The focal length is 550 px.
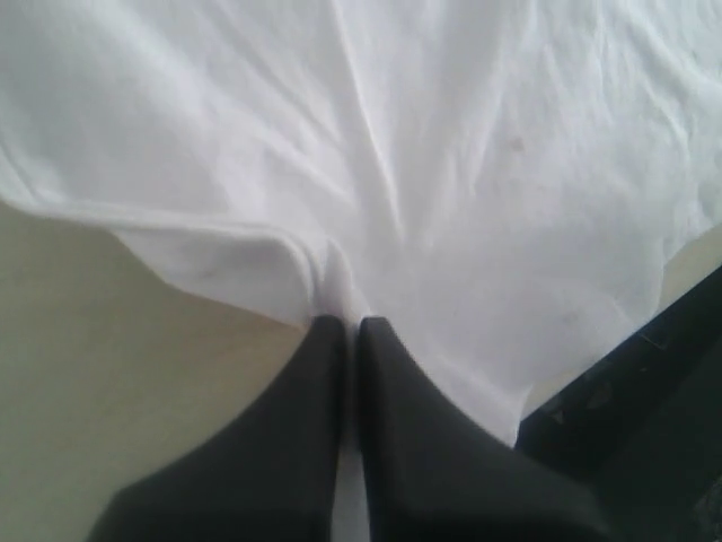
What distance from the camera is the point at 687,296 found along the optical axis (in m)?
0.345

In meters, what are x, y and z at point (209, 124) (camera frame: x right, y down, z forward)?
(-0.038, -0.031, 0.144)

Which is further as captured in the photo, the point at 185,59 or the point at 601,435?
the point at 601,435

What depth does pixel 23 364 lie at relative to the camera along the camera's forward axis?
12.9 cm

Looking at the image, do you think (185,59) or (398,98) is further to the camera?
(398,98)

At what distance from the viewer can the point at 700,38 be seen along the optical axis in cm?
25.9

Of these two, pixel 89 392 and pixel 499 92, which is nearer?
pixel 89 392

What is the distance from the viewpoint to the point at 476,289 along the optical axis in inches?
8.18

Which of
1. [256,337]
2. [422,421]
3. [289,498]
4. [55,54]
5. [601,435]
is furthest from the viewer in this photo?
[601,435]

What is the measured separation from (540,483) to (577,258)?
0.611 ft

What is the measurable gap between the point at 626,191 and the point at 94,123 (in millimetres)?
208

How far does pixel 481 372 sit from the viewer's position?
0.215 metres

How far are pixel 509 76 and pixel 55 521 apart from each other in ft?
0.623

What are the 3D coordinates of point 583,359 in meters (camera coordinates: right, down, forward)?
(0.098, 0.050, 0.244)

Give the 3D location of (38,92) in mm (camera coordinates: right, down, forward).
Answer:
(-71, -34, 124)

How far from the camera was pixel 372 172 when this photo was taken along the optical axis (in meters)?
0.173

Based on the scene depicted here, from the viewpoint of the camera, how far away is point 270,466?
6.4 cm

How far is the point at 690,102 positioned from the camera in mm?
256

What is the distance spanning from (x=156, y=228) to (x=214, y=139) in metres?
0.027

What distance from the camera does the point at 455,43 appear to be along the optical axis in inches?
7.30

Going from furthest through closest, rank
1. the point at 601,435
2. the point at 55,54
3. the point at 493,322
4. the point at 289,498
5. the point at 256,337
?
the point at 601,435
the point at 493,322
the point at 256,337
the point at 55,54
the point at 289,498

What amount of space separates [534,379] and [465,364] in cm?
4.0
